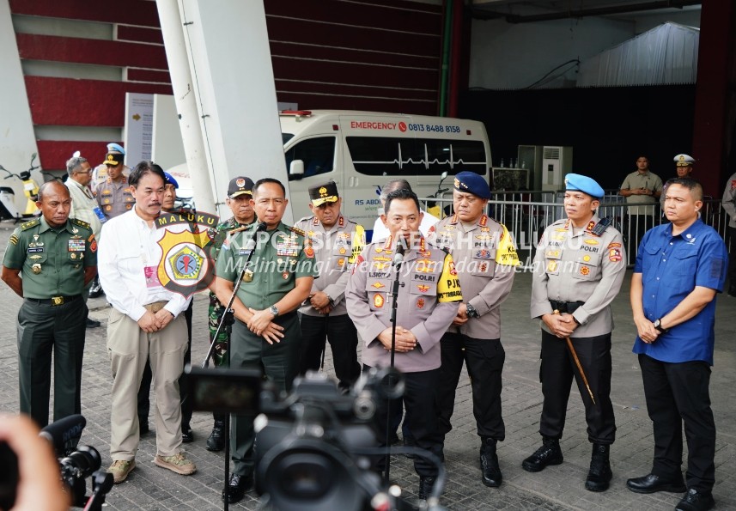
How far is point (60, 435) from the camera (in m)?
2.600
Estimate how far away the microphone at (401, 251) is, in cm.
429.3
